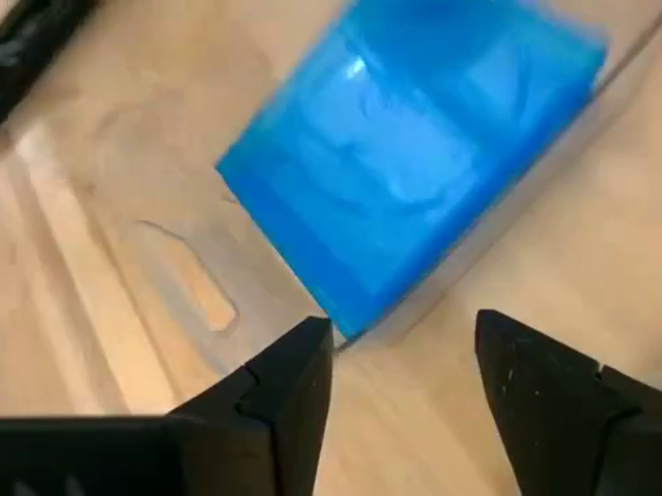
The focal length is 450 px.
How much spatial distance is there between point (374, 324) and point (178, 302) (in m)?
0.16

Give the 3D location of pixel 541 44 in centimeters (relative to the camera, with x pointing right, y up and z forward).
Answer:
(9.7, 9.4, 19.9)

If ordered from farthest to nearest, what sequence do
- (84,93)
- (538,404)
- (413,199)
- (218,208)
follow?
1. (84,93)
2. (218,208)
3. (413,199)
4. (538,404)

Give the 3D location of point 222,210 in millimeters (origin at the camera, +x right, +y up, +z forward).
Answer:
(-76, 27, 326)

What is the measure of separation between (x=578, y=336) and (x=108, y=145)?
1.253 ft

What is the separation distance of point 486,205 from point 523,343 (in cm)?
14.4

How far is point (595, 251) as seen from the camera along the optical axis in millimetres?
216

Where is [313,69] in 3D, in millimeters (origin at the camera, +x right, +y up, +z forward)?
(-9, 100, 253)

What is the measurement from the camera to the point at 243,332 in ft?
0.98

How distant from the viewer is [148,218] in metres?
0.36

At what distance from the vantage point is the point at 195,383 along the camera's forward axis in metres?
0.31

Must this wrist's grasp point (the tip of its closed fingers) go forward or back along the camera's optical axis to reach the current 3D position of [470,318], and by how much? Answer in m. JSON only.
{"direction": "forward", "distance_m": 0.129}

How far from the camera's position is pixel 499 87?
8.06 inches

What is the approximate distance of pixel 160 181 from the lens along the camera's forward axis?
1.174 feet

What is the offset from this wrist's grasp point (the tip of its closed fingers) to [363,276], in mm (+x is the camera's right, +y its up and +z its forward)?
(-2, 5, 119)

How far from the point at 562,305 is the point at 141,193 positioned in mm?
311

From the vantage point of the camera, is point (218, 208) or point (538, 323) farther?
point (218, 208)

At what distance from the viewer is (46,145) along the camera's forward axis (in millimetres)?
432

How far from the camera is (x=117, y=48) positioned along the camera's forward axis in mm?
413

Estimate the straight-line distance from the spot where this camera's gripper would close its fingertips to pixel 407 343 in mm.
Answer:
148

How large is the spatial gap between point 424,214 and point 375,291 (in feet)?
0.15

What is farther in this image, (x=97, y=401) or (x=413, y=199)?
(x=97, y=401)

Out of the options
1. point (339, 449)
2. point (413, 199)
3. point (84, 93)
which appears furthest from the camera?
point (84, 93)

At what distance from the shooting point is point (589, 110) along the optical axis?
0.23 m

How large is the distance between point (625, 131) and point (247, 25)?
0.898 feet

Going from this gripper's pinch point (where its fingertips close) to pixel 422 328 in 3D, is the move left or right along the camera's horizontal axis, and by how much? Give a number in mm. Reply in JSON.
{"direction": "right", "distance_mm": 32}

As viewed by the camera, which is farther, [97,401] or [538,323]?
[97,401]
